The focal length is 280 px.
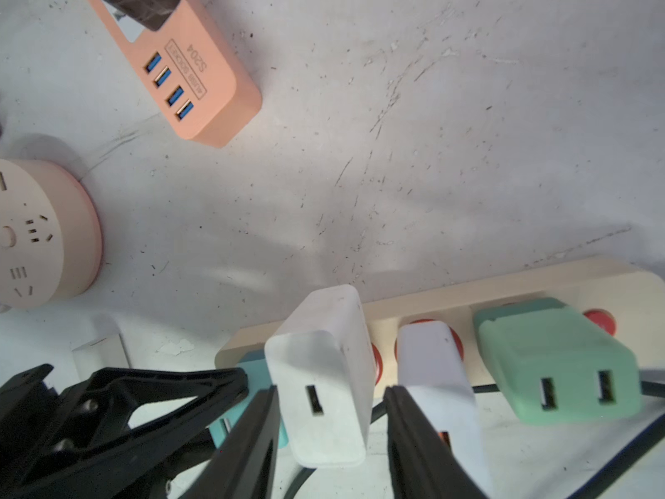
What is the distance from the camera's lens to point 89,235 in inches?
8.50

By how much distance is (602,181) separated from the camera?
15.5 cm

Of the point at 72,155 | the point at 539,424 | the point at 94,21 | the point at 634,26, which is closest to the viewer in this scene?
the point at 539,424

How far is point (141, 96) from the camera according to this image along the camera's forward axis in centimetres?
19.6

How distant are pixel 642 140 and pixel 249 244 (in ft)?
0.771

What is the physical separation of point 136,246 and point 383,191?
0.196 m

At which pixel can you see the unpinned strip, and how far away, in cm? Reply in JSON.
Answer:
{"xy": [422, 302], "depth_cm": 16.8}

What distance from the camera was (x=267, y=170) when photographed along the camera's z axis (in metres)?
0.188

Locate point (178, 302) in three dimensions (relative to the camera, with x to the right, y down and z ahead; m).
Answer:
(-0.123, 0.039, 0.222)

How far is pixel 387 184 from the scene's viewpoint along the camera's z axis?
0.576ft

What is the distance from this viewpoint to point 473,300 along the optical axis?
152 mm

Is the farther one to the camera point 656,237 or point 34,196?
point 34,196

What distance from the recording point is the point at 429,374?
0.116 metres

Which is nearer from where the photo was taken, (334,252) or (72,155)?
(334,252)

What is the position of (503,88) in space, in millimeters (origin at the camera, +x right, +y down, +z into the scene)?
(95, -84, 155)

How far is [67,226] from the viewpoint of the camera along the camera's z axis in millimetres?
201

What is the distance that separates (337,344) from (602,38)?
0.642ft

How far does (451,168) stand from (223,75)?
0.139 metres
